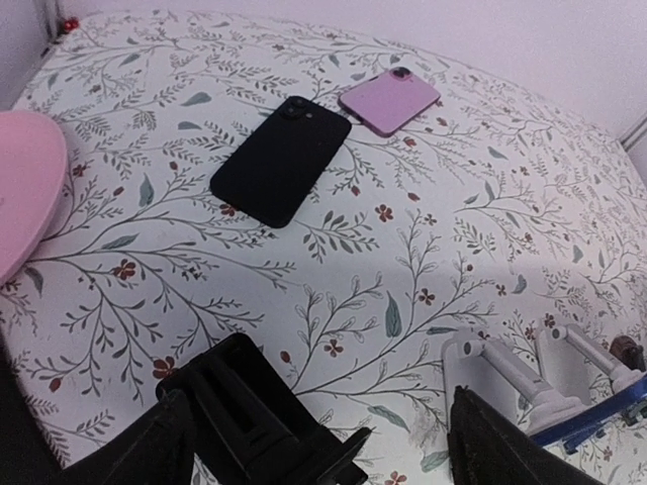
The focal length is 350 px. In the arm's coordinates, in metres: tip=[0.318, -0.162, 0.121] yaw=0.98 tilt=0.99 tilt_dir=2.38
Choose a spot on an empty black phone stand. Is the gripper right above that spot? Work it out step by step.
Empty black phone stand: at (254, 405)
Where the gripper would land: (272, 414)
Offset right in the picture ≈ -0.016 m
Offset up in the picture ≈ 0.004 m
Picture right, in the arm's axes = (cos(yaw), sin(yaw)) = (cos(0.98), sin(0.98)) = (0.557, 0.830)
Picture up, in the arm's axes = (-sin(yaw), cos(yaw)) = (-0.830, 0.557)
Move = offset right × picture right + offset up × picture up = -0.016 × (0.557, 0.830) + 0.004 × (-0.830, 0.557) = (-0.012, -0.011) m
Goal = tip + move = (0.318, -0.162) + (-0.012, -0.011) = (0.306, -0.173) m
Length of the move = √((-0.012)² + (-0.011)²) = 0.016 m
Lined up (within 0.02 m)? 0.016 < 0.02, so yes
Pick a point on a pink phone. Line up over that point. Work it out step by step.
Pink phone: at (389, 99)
Where the gripper would land: (272, 414)
Offset right in the picture ≈ 0.108 m
Offset up in the picture ≈ 0.317 m
Picture right, in the arm's axes = (cos(yaw), sin(yaw)) = (cos(0.98), sin(0.98)) = (0.557, 0.830)
Picture up, in the arm's axes = (-sin(yaw), cos(yaw)) = (-0.830, 0.557)
Move = offset right × picture right + offset up × picture up = 0.108 × (0.557, 0.830) + 0.317 × (-0.830, 0.557) = (-0.203, 0.266) m
Goal = tip + move = (0.318, -0.162) + (-0.203, 0.266) = (0.115, 0.104) m
Length of the move = √((-0.203)² + 0.266²) = 0.335 m
Lined up before the move (within 0.02 m)? 0.335 ≥ 0.02, so no
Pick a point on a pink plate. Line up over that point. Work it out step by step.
Pink plate: at (25, 186)
Where the gripper would land: (272, 414)
Offset right in the picture ≈ -0.219 m
Offset up in the picture ≈ 0.138 m
Picture right, in the arm's axes = (cos(yaw), sin(yaw)) = (cos(0.98), sin(0.98)) = (0.557, 0.830)
Picture up, in the arm's axes = (-sin(yaw), cos(yaw)) = (-0.830, 0.557)
Move = offset right × picture right + offset up × picture up = -0.219 × (0.557, 0.830) + 0.138 × (-0.830, 0.557) = (-0.237, -0.105) m
Goal = tip + move = (0.318, -0.162) + (-0.237, -0.105) = (0.081, -0.267) m
Length of the move = √((-0.237)² + (-0.105)²) = 0.259 m
Lined up before the move (within 0.02 m)? 0.259 ≥ 0.02, so no
